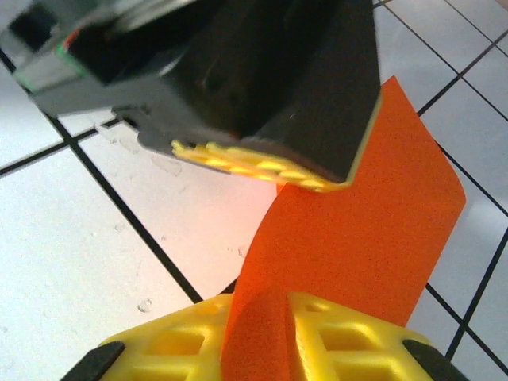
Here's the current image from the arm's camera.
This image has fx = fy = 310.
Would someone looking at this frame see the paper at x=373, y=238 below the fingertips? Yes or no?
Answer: No
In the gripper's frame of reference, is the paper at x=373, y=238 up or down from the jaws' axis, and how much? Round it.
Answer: 2 centimeters down
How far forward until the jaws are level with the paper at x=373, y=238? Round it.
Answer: 7 centimeters
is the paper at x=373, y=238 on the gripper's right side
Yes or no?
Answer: Yes
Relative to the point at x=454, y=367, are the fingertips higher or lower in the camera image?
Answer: Higher
